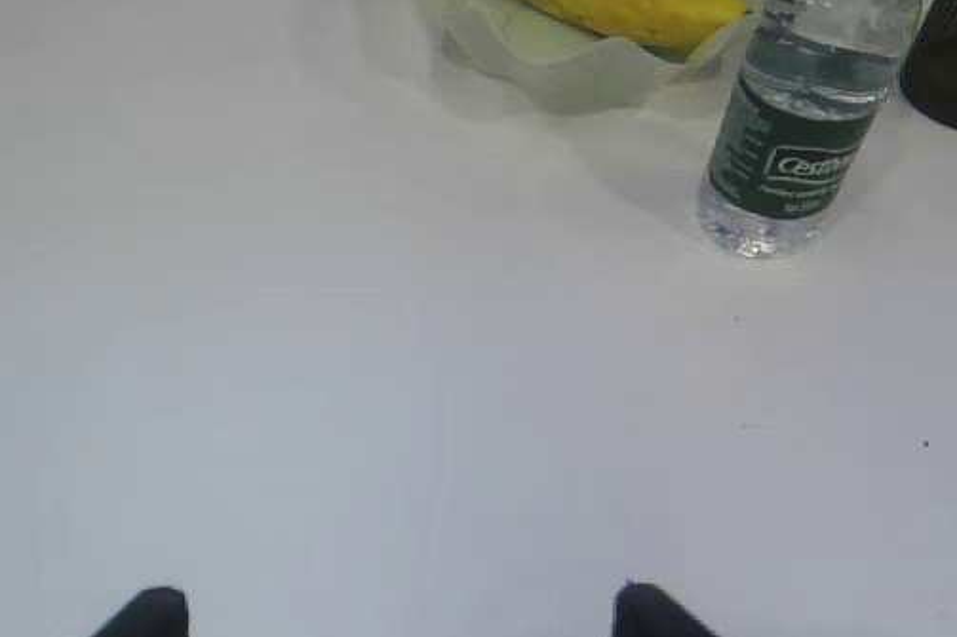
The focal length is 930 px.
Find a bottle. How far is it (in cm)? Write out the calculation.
Location: (800, 116)
Edge pixels: (736, 78), (866, 132)
Span in pixels = sqrt((866 - 736)^2 + (132 - 78)^2) = 141 px
Actual span ≈ 5.8 cm
Depth = focal length * actual span / span in pixels = 930 * 5.8 / 141 = 38.3 cm
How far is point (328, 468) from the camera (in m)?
0.395
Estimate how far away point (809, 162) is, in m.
0.407
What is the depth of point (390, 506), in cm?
38.3
